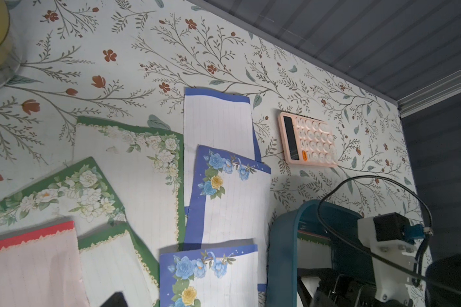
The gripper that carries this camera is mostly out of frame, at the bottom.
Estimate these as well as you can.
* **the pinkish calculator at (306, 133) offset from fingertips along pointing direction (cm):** 32
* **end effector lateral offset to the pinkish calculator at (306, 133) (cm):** right 16
